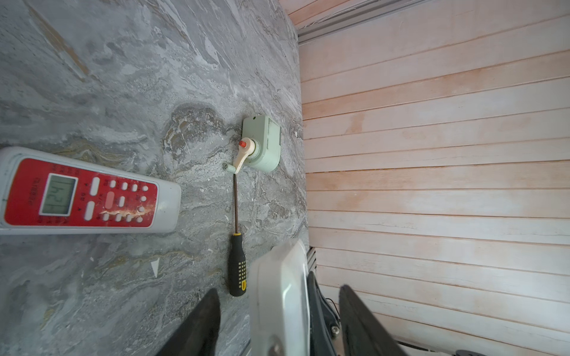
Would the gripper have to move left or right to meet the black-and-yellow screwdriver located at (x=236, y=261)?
Should be left.
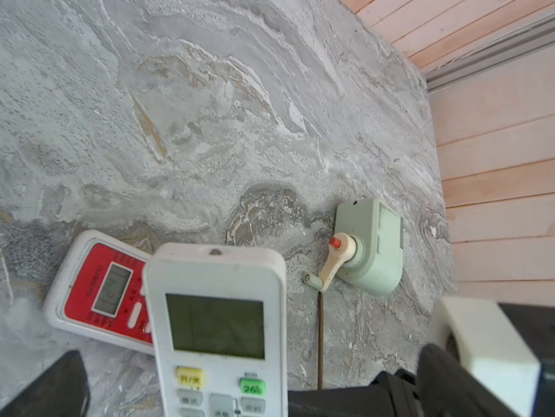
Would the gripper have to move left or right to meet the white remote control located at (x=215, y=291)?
Should be left.
